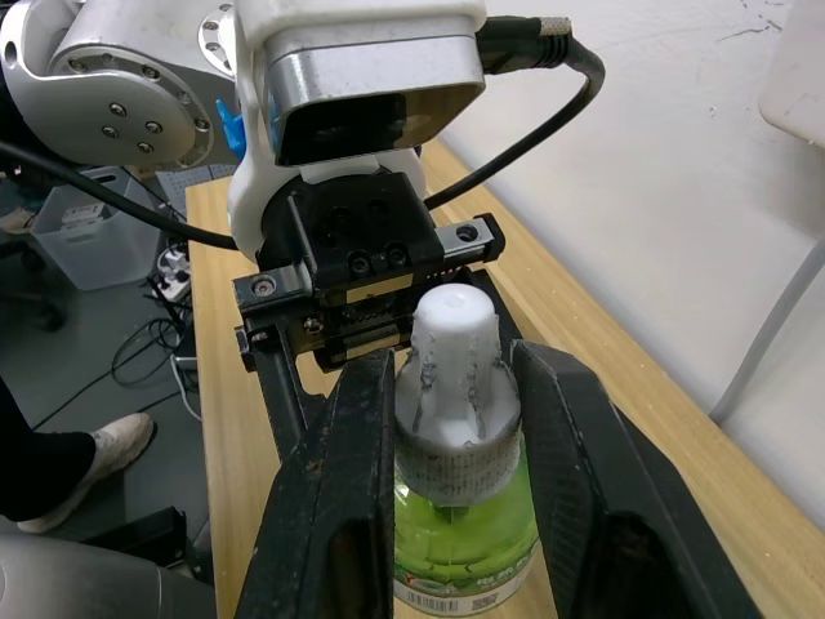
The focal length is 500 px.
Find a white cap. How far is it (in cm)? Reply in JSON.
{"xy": [456, 399], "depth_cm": 9.1}
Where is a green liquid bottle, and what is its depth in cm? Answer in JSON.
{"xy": [462, 557], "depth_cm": 10.5}
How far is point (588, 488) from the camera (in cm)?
6.0
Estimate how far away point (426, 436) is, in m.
0.091
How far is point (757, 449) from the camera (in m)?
0.287
